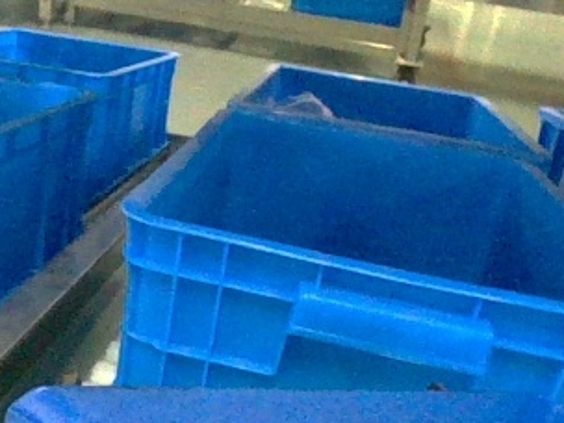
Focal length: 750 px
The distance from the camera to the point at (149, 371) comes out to 17.4 inches.
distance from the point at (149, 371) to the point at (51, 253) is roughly 12.3 inches
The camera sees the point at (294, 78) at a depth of 49.6 inches.
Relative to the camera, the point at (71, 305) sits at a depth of 25.1 inches.
